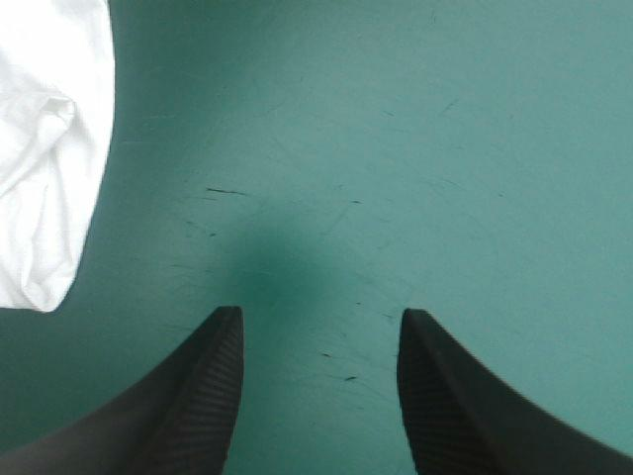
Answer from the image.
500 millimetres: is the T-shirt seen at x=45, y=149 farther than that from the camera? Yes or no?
No
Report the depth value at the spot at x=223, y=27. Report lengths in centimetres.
About 27.5 centimetres
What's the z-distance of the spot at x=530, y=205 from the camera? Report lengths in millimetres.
About 290 millimetres
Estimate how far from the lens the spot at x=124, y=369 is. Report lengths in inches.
About 10.4 inches
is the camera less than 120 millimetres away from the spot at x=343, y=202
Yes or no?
No
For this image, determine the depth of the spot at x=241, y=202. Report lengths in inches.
About 10.7 inches
